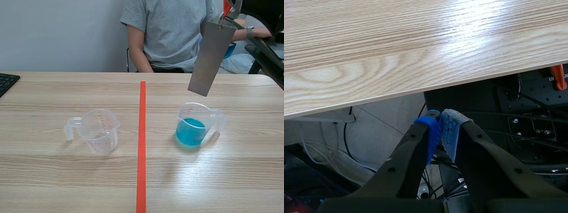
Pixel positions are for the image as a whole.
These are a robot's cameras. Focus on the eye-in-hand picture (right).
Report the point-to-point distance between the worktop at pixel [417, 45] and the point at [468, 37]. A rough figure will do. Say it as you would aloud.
five centimetres
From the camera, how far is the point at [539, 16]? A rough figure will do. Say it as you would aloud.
seventeen centimetres
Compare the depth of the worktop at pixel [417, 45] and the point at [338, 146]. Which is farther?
the point at [338, 146]
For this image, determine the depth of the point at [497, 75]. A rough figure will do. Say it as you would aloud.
sixteen centimetres
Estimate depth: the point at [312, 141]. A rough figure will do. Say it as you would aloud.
eighty-six centimetres
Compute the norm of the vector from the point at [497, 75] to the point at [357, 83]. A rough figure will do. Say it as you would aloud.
thirteen centimetres
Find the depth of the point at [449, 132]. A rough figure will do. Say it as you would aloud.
eleven centimetres
